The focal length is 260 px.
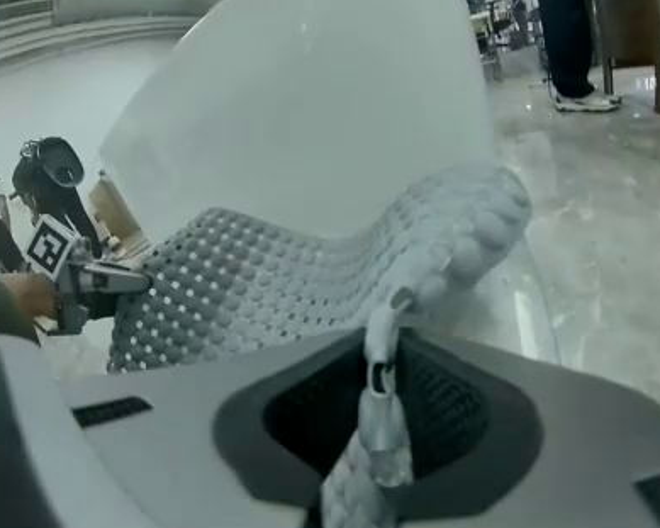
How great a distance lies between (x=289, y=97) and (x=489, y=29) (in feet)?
11.21

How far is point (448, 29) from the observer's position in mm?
241

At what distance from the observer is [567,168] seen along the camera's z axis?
17.15 inches

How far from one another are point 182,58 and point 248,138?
0.860ft

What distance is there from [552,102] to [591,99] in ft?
1.01

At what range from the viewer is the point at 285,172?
1.803ft

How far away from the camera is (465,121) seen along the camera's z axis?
320 mm

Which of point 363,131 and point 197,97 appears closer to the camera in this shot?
point 363,131

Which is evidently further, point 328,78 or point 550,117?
point 550,117

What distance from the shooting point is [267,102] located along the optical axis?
45.2 centimetres

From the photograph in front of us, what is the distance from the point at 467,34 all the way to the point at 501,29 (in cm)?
408.6

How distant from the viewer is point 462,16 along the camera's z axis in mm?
219

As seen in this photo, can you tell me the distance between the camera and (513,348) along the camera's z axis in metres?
0.26

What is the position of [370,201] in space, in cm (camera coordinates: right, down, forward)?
(8.0, -12.4, 49.7)

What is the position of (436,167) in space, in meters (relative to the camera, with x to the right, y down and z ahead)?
(0.182, -0.163, 0.391)

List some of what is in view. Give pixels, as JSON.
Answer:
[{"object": "mat", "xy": [299, 258]}]

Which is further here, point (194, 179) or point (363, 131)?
point (194, 179)

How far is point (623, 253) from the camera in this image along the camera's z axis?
235 mm
